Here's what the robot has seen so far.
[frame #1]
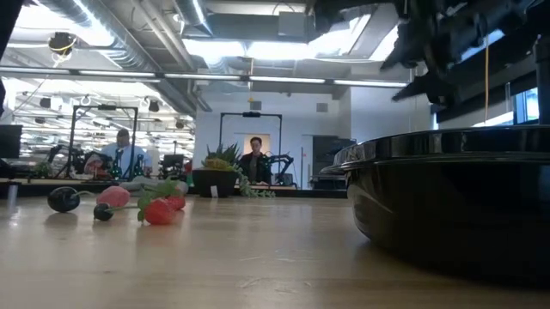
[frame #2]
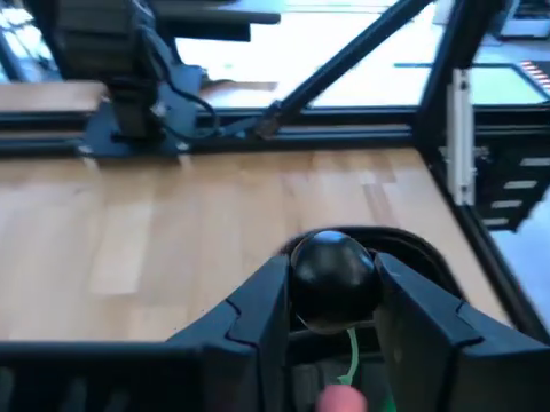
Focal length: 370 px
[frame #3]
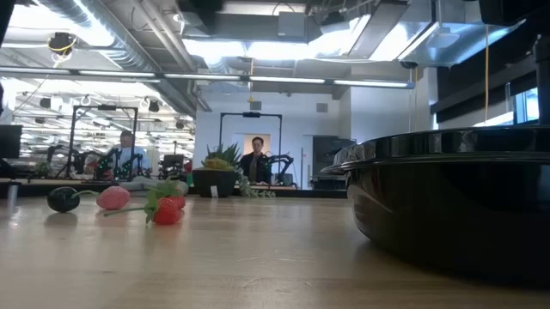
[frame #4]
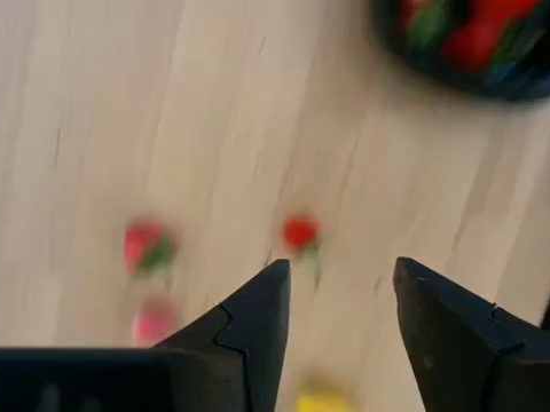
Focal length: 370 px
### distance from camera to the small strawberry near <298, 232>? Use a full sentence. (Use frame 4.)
From the look of it, the small strawberry near <298, 232> is 0.284 m from the camera.

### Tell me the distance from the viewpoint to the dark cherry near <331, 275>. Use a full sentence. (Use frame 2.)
The range from the camera to the dark cherry near <331, 275> is 0.094 m.

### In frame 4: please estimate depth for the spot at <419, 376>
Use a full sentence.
Measured from the camera, the spot at <419, 376> is 0.084 m away.

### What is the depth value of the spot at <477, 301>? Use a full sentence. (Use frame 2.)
The spot at <477, 301> has a depth from the camera of 0.334 m.

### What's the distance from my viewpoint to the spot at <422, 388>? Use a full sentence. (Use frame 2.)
From the lens, the spot at <422, 388> is about 0.069 m away.

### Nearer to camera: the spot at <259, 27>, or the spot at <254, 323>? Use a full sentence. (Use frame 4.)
Of the two, the spot at <259, 27> and the spot at <254, 323>, the one nearest the camera is the spot at <254, 323>.

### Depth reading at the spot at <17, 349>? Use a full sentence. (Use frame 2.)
Seen from the camera, the spot at <17, 349> lies at a depth of 0.037 m.

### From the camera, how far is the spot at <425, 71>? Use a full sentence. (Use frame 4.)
The camera is separated from the spot at <425, 71> by 0.254 m.

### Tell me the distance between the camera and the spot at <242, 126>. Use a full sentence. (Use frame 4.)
The picture puts the spot at <242, 126> at a depth of 0.273 m.

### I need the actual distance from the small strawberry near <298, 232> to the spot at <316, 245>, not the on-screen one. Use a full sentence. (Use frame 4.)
The straight-line distance between the small strawberry near <298, 232> and the spot at <316, 245> is 0.018 m.

